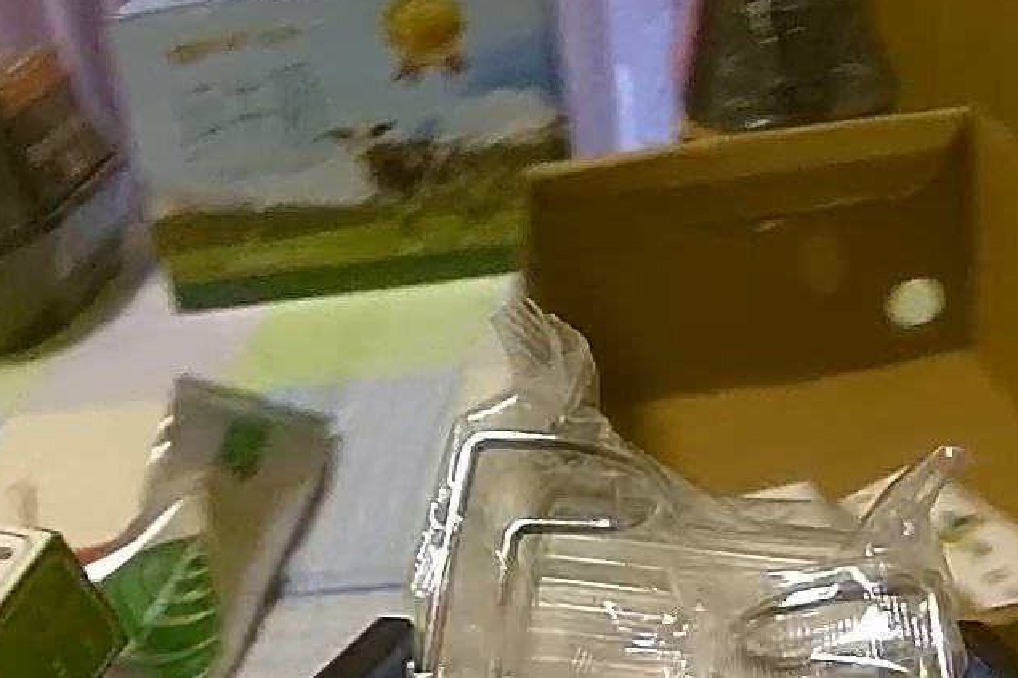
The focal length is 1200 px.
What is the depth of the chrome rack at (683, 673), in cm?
13.6
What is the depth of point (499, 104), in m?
0.687
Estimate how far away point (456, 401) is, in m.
0.614
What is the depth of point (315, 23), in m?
0.656
